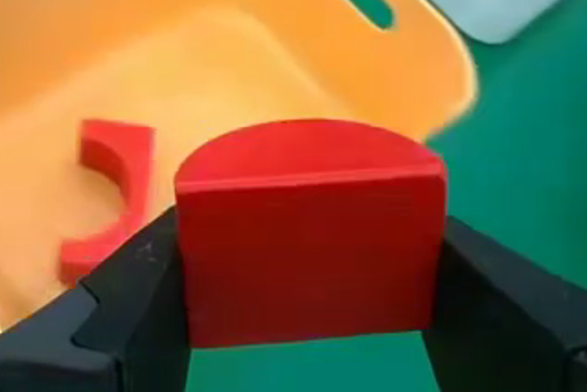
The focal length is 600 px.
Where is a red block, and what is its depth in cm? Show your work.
Location: (310, 236)
Edge pixels: (177, 239), (445, 220)
Apparent size = √((445 − 177)² + (239 − 220)²) = 269 px
Actual size ≈ 3.9 cm
Distance from the camera = focal length × actual size / apparent size = 600 × 3.9 / 269 = 8.7 cm
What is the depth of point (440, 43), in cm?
24.7
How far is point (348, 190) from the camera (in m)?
0.083
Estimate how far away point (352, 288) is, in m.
0.089
